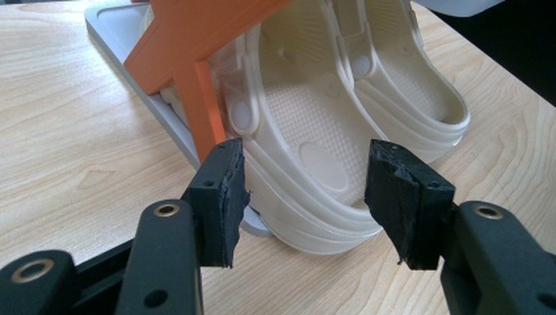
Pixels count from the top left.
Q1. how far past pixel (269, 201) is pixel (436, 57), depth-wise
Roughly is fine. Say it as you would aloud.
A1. Two hundred fifty-eight millimetres.

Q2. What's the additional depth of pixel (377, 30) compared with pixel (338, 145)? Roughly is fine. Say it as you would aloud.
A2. Seventy-three millimetres.

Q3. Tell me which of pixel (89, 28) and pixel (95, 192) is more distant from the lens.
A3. Pixel (89, 28).

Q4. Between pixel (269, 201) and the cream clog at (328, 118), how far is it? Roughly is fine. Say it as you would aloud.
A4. Seventy-six millimetres.

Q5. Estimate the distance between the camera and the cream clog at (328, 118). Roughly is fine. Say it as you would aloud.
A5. Two hundred one millimetres.

